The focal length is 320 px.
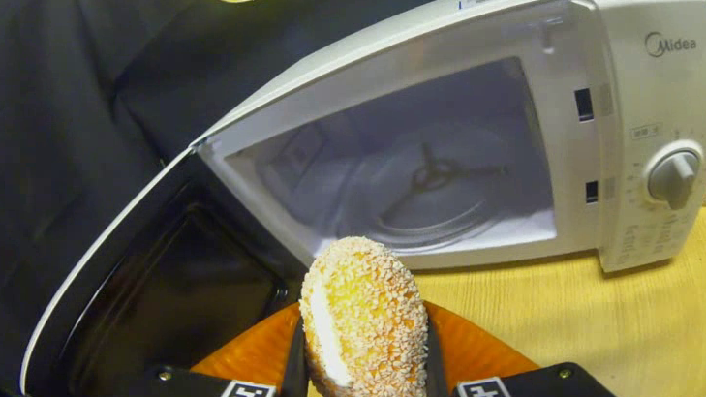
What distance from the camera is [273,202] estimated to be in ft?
1.050

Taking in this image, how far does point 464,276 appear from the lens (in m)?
0.293

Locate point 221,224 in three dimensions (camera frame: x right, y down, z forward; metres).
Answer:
(-0.129, 0.030, 0.285)

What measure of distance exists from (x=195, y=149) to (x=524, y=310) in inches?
13.58

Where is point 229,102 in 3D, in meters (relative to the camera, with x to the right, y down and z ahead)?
(-0.301, -0.257, 0.672)

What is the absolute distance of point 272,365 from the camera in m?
0.089

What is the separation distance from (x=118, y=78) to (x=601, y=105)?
98.8 centimetres

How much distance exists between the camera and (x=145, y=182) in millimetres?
769

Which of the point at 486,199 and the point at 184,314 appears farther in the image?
the point at 486,199

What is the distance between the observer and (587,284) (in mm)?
211

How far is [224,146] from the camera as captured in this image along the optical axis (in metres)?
0.269

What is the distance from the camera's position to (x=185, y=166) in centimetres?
25.3

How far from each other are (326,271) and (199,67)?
72.4 cm

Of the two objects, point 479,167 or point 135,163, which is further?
point 135,163

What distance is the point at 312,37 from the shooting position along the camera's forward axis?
56.3cm

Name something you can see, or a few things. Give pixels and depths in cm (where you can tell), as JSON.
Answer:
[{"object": "wooden table", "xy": [614, 345]}, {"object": "white microwave", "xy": [643, 102]}, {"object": "crumb-coated bun", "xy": [366, 325], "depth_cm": 10.5}, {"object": "turntable", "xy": [440, 196], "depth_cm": 33.4}]

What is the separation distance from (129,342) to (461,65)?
0.323m

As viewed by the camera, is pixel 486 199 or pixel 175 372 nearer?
pixel 175 372
